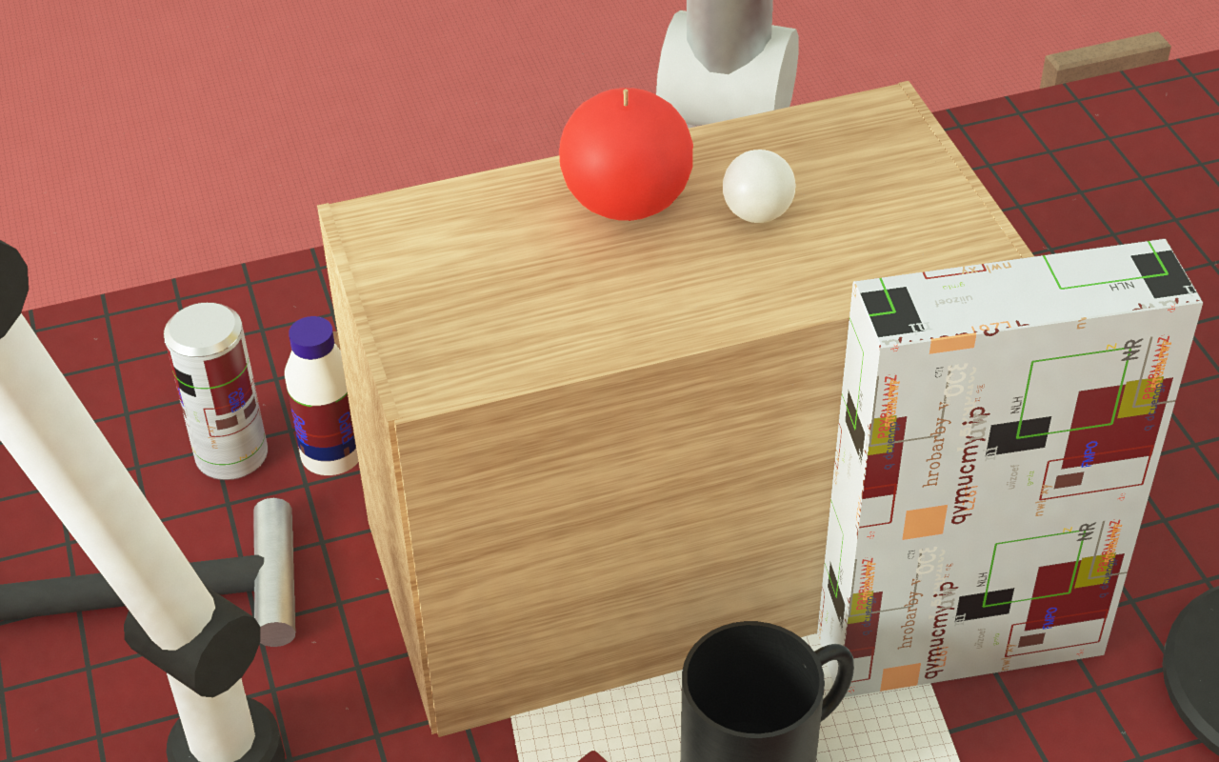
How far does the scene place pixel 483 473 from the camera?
1.07m

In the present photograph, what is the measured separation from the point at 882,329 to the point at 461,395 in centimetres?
23.0

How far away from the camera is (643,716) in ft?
4.07

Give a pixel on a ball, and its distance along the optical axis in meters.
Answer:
[759,186], 1.105 meters

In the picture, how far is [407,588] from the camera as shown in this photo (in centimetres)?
115.9

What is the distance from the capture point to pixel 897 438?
1.07m

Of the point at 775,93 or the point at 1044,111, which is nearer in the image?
the point at 775,93

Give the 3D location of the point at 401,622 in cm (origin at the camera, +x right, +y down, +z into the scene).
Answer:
(-13.8, 16.1, 127.3)

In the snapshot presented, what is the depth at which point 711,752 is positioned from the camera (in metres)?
1.13

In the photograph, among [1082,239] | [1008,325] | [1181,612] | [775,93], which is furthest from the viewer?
[1082,239]

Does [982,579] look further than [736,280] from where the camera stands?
Yes

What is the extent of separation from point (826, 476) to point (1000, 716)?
21.0 cm

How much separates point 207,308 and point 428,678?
1.039ft

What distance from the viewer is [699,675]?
3.843ft

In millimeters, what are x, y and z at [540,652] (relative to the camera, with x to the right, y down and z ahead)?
(-43, 171, 1205)

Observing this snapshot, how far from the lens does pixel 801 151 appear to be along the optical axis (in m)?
1.18

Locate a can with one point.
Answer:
(216, 390)

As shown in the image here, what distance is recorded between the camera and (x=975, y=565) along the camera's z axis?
1.17 m

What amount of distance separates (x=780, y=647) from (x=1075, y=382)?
0.24m
